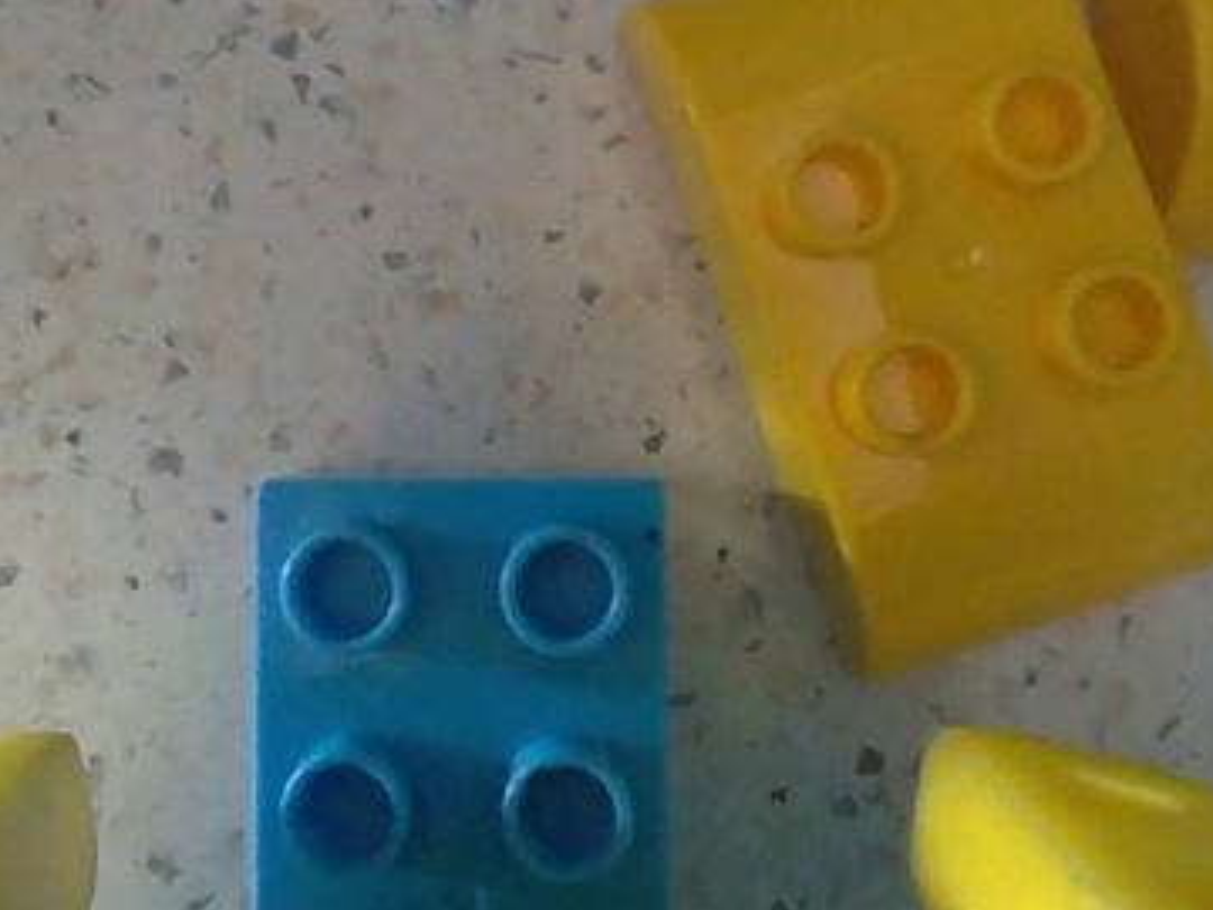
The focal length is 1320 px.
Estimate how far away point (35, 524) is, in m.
0.121
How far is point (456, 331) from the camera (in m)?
0.121
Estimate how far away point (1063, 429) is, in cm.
10.0
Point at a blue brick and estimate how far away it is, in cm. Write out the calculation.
Position in the image: (459, 780)
Edges: (254, 788), (665, 788)
Apparent size = 665 - 254 = 411 px
True size ≈ 3.1 cm
Distance = focal length * true size / apparent size = 1320 * 3.1 / 411 = 10.0 cm
